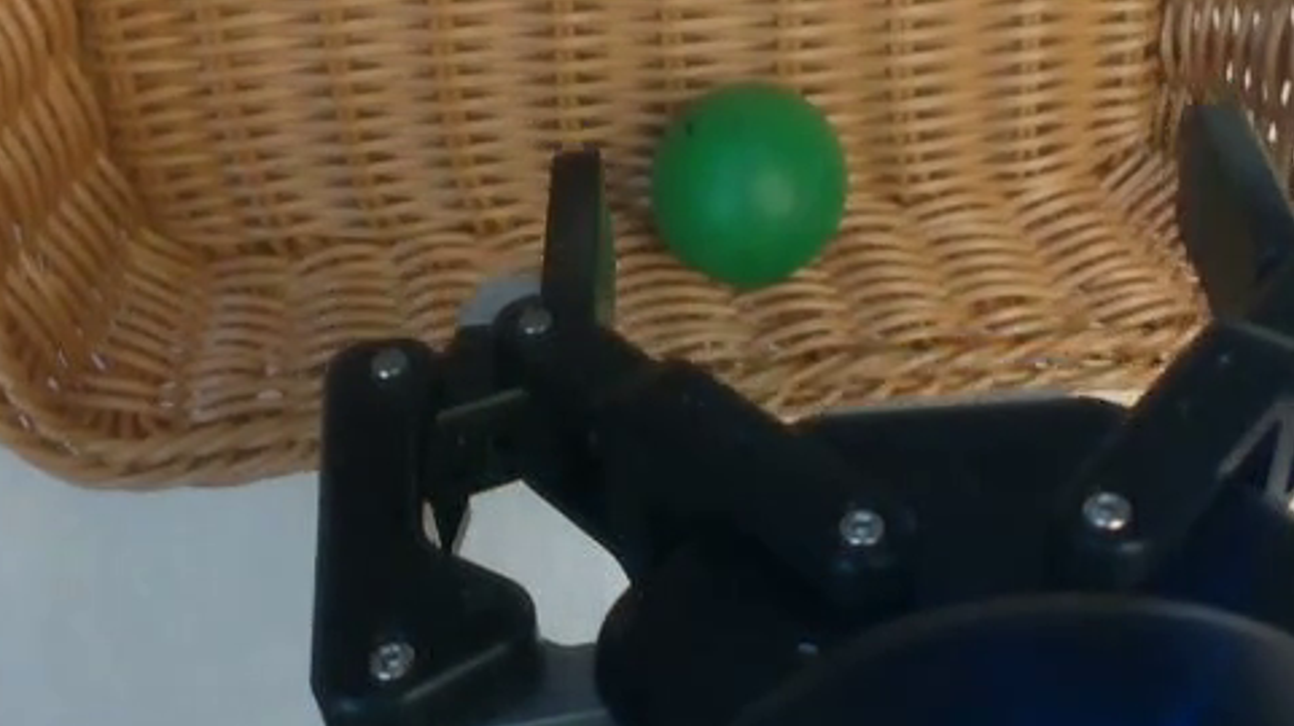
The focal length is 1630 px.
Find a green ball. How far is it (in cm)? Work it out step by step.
Location: (749, 162)
Edge pixels: (750, 84), (750, 286)
Span in the image = 286 − 84 = 202 px
Real span ≈ 4.5 cm
Depth = focal length × real span / span in the image = 1630 × 4.5 / 202 = 36.3 cm
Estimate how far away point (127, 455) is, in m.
0.34
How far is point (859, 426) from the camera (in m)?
0.16
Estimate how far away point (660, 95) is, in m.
0.38
